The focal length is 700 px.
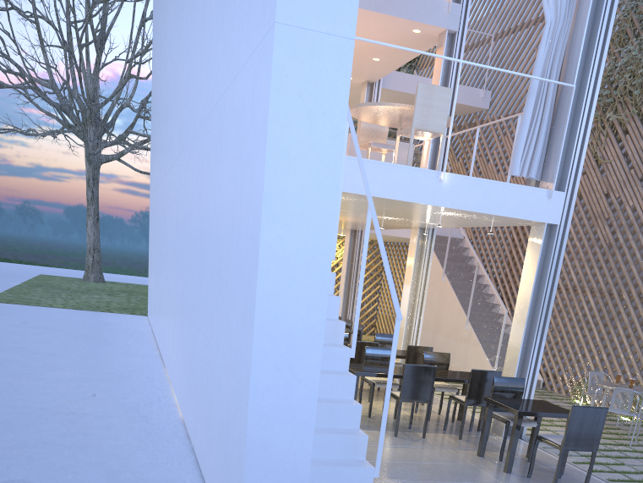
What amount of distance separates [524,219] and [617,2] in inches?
43.0

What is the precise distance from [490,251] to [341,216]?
2.48 metres

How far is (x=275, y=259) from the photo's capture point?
1.89 metres

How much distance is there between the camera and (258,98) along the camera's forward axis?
205 cm

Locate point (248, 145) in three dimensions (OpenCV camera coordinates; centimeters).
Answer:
(-20, -24, 215)

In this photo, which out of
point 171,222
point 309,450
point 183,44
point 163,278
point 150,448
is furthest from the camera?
point 163,278

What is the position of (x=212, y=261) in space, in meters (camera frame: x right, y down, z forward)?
(-0.41, 0.08, 2.82)

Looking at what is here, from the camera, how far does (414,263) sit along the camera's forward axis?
19.7ft

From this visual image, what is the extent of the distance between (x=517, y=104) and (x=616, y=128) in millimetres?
1599

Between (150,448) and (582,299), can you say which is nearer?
(150,448)

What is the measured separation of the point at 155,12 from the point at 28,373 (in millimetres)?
4862

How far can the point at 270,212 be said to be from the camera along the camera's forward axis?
6.20 feet

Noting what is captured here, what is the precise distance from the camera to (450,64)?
6.08 metres

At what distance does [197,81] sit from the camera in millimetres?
3724

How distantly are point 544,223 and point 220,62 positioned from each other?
7.00ft

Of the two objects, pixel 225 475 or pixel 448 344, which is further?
pixel 448 344

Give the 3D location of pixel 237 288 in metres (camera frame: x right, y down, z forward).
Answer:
(-0.25, 0.13, 2.18)

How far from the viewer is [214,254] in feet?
9.13

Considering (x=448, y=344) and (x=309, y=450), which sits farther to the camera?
(x=448, y=344)

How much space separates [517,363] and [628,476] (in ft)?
3.12

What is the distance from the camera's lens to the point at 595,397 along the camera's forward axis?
470cm

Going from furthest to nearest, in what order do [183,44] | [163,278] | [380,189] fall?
[163,278], [183,44], [380,189]

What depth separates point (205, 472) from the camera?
270 centimetres
